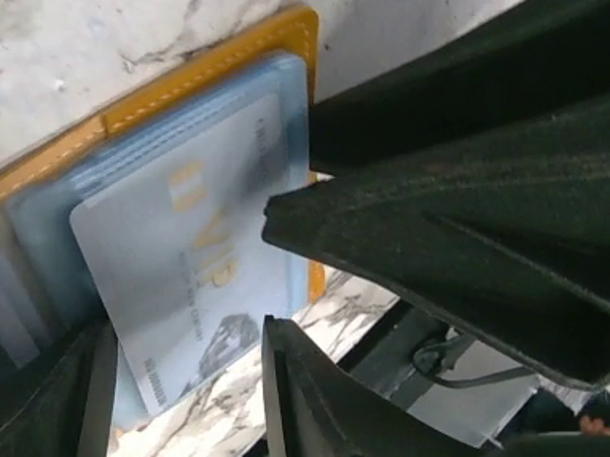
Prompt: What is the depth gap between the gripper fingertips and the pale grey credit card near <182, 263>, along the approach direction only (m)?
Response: 0.013 m

